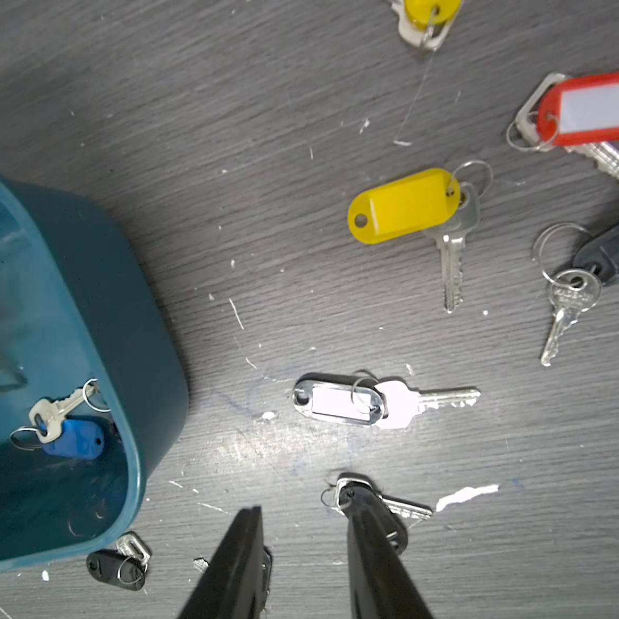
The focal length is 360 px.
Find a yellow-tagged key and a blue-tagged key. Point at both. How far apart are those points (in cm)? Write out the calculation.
Yellow-tagged key: at (410, 205), depth ~ 15.8 cm
Blue-tagged key: at (80, 442), depth ~ 21.9 cm
Offset in the image plane ~ 21.9 cm
Depth offset = 21.9 - 15.8 = 6.1 cm
Distance = sqrt(offset in the image plane**2 + depth offset**2) = sqrt(21.9**2 + 6.1**2) = 22.7 cm
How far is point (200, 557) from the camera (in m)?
0.238
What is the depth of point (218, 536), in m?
0.230
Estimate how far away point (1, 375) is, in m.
0.229
